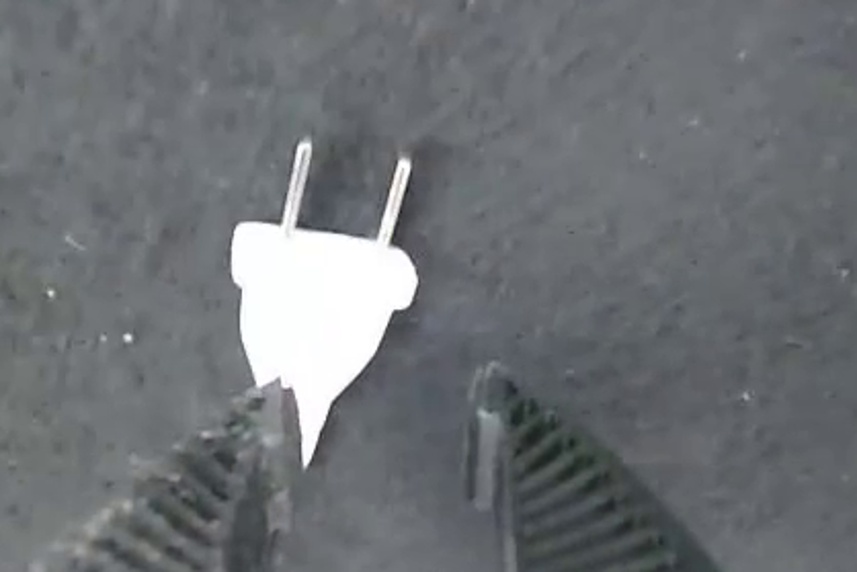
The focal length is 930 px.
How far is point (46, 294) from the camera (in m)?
0.130
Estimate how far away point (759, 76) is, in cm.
12.4
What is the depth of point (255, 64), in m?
0.121
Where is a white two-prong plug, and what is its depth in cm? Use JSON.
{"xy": [322, 290], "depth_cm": 12.9}
